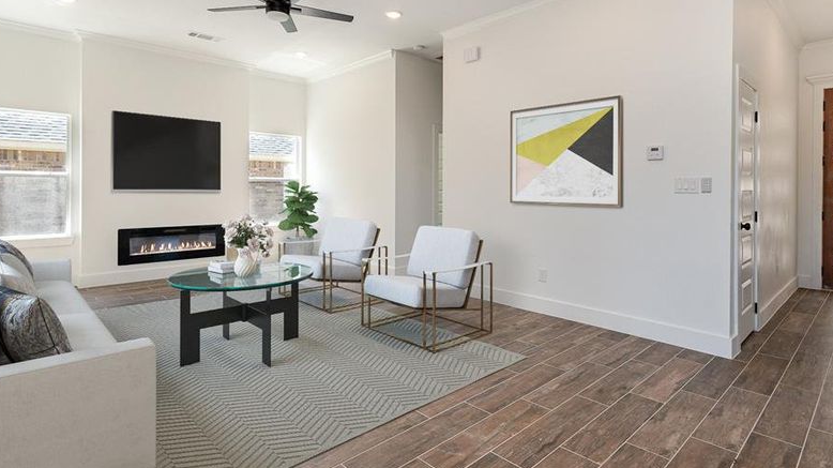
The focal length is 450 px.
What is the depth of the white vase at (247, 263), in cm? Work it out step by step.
Edges: (246, 247), (246, 277)
True span: about 23.8 cm
Span in the image = 277 - 247 = 30 px
Depth = focal length * true span / span in the image = 450 * 23.8 / 30 = 357.0 cm
